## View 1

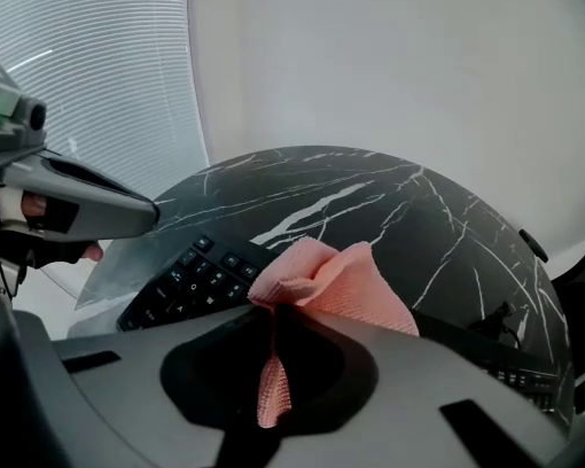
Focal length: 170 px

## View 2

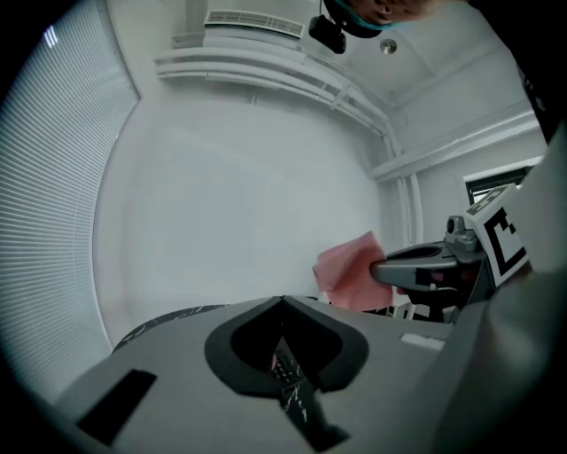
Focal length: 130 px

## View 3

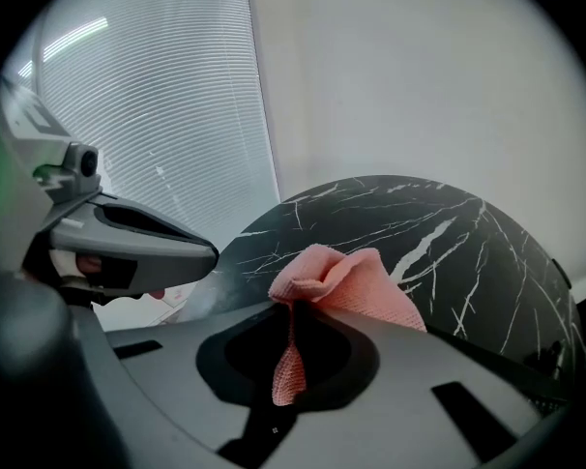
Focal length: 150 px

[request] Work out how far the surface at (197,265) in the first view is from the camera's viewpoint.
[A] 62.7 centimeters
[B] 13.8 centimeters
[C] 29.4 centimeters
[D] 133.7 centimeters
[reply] [B] 13.8 centimeters
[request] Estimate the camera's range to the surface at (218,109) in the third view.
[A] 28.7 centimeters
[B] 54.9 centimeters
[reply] [B] 54.9 centimeters
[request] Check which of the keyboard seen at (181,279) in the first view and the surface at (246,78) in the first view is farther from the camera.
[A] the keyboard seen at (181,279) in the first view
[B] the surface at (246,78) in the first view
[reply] [B] the surface at (246,78) in the first view
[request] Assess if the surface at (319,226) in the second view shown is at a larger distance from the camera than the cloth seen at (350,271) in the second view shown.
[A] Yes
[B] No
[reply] [A] Yes
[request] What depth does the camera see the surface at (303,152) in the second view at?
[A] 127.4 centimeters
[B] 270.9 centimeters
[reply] [A] 127.4 centimeters
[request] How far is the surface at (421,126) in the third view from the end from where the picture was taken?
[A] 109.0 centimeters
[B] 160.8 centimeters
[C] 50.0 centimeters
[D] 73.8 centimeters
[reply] [C] 50.0 centimeters
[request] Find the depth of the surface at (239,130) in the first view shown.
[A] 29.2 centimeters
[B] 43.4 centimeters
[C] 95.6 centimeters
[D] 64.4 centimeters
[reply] [C] 95.6 centimeters
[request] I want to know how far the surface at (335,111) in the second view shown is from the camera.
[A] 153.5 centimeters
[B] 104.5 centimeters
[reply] [A] 153.5 centimeters
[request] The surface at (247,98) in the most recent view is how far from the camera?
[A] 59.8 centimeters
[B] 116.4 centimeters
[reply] [A] 59.8 centimeters
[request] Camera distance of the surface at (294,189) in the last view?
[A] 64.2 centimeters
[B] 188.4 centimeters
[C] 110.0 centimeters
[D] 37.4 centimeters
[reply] [C] 110.0 centimeters
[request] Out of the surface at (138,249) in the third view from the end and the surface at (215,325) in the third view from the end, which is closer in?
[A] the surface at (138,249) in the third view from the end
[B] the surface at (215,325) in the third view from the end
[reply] [B] the surface at (215,325) in the third view from the end
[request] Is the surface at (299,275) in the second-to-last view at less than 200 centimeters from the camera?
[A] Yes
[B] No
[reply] [A] Yes
